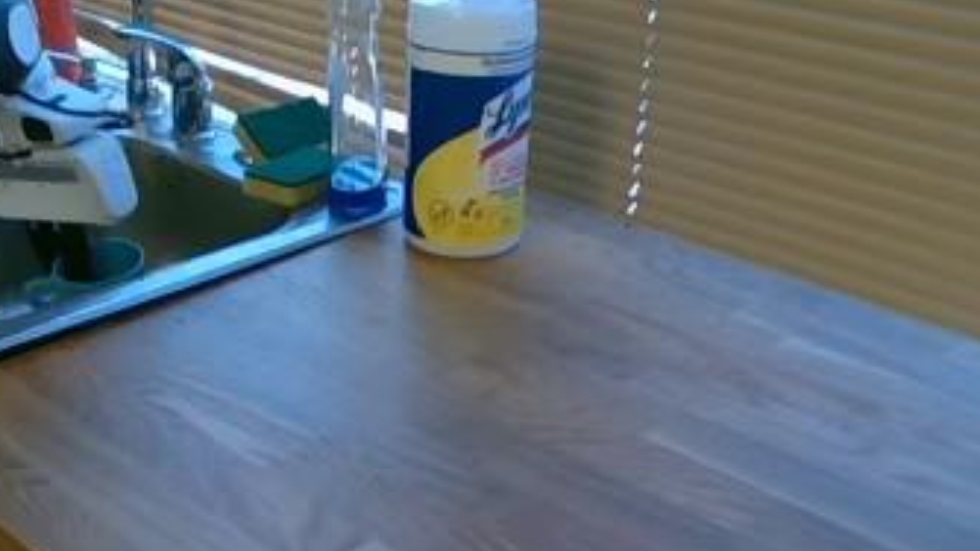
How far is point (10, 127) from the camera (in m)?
0.97
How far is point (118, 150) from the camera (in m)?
0.99
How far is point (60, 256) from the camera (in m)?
1.07
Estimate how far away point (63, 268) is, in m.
1.08
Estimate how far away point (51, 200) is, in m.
1.02
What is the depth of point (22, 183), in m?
1.03
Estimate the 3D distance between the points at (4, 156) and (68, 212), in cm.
7.1
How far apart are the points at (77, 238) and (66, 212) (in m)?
0.04
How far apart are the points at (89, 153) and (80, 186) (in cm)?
3.8
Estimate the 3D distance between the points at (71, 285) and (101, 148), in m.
0.16
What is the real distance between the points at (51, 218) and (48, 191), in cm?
3.5
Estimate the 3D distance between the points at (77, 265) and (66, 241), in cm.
2.7
